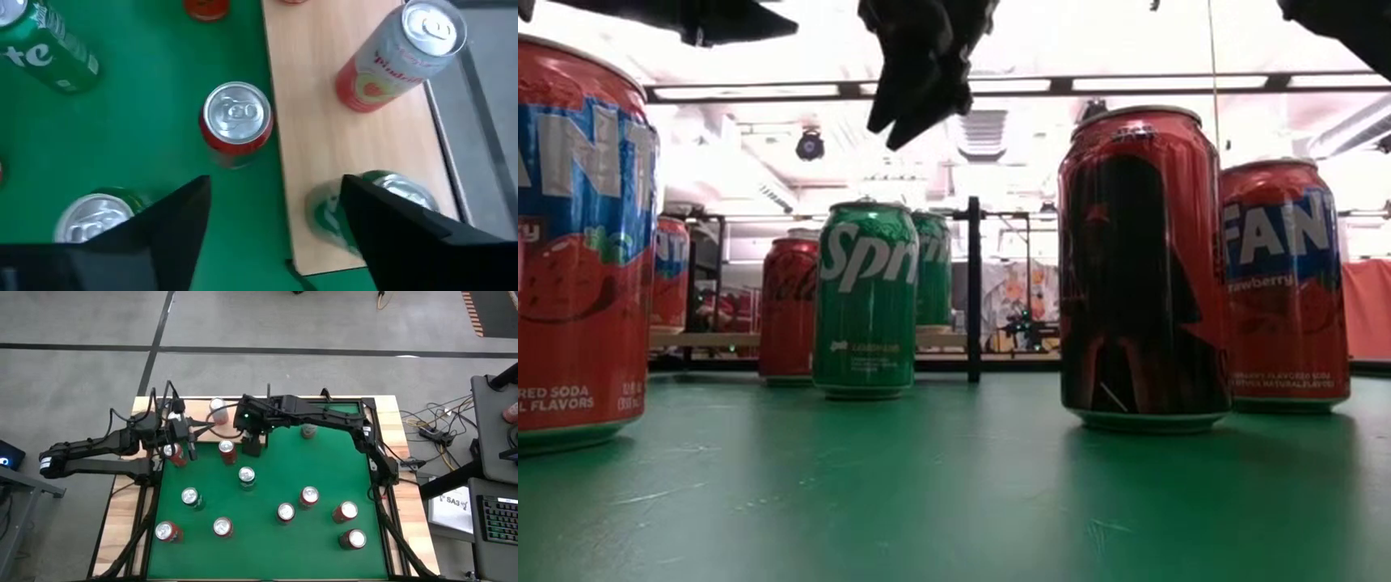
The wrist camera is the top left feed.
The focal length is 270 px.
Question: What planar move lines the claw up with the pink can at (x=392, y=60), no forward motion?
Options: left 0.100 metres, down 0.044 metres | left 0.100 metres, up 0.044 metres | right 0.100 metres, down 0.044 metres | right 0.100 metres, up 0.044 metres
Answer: right 0.100 metres, up 0.044 metres

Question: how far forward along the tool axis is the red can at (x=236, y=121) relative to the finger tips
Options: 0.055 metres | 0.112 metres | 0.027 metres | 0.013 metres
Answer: 0.112 metres

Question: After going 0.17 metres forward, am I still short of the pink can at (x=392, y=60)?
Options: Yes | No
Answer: No

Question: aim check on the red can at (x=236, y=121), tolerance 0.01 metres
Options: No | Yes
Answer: No

